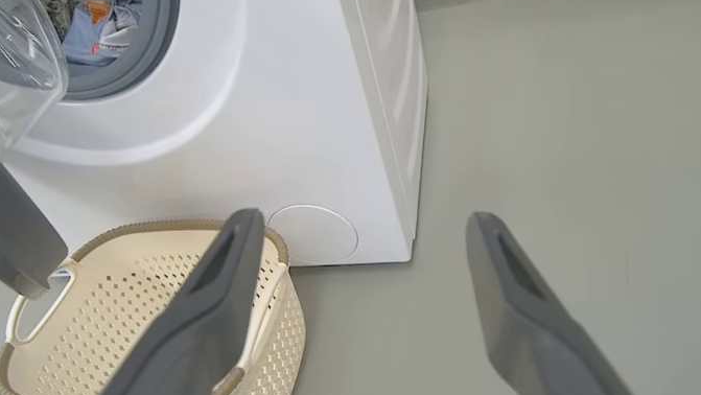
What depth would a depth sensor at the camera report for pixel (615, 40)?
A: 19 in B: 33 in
B
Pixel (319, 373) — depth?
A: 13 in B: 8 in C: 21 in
C
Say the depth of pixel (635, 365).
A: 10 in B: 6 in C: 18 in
C
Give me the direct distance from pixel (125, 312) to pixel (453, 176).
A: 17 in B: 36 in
A
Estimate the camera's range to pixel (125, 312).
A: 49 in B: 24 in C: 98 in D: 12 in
B
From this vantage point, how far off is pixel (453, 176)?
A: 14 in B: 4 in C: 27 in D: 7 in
C
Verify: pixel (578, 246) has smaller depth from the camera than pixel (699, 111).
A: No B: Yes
B
